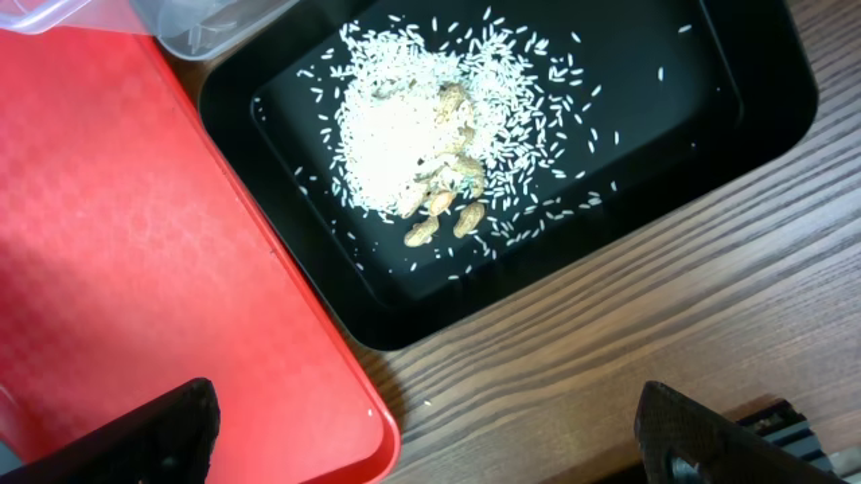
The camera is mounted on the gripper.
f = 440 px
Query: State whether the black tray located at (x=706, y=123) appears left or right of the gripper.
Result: right
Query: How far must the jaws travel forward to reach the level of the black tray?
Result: ~0.183 m
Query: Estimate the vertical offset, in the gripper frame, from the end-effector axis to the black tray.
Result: 0.030 m up
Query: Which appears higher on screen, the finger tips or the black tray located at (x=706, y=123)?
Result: the black tray located at (x=706, y=123)
